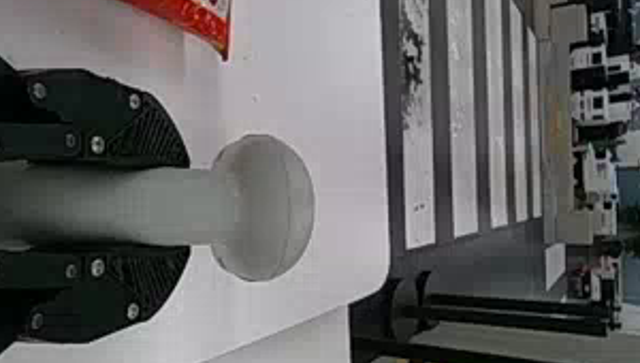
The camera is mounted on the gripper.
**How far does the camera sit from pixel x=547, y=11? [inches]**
roughly 230 inches

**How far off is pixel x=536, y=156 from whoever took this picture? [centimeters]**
roughly 556 centimeters

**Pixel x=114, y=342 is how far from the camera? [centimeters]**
roughly 26 centimeters

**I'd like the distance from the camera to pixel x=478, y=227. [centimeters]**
roughly 341 centimeters

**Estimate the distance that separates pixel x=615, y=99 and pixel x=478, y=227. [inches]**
roughly 267 inches

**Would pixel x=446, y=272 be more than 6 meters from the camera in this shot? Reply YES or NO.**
NO

